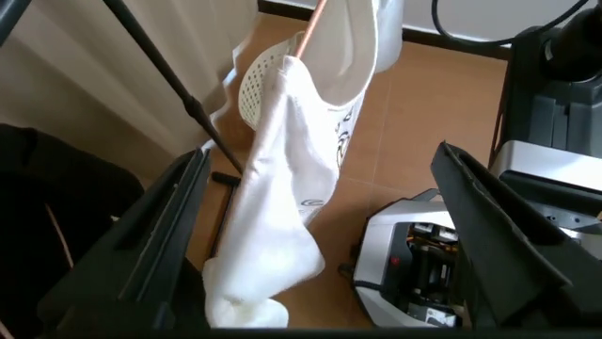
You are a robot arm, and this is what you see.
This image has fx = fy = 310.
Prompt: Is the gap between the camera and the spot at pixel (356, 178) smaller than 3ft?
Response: no

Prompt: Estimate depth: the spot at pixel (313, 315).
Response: 4ft

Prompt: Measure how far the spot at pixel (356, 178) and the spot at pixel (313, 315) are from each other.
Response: 2ft

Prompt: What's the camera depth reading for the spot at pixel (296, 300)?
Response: 4ft

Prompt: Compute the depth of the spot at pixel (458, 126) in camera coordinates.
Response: 5ft

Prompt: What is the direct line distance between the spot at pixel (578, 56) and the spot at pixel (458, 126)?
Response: 4ft

